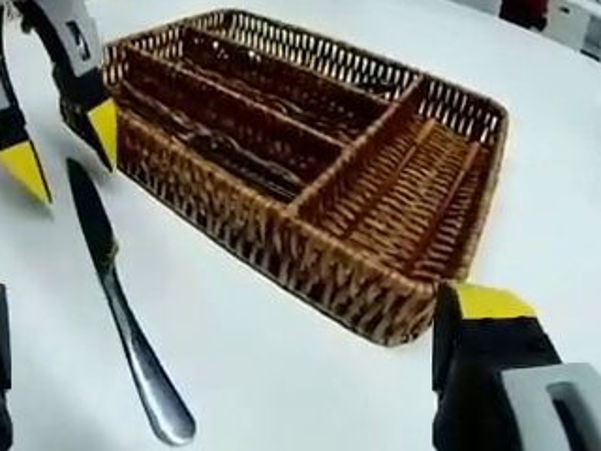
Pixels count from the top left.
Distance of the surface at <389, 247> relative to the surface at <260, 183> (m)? Looks like 0.102m.
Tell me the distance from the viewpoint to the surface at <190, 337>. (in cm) Around 20.1cm.
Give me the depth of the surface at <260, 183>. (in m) About 0.284m from the camera.
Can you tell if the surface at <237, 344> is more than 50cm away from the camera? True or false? False.
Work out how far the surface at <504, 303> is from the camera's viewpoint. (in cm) Approximately 9.6cm.
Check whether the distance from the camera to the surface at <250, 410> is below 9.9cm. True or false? False.
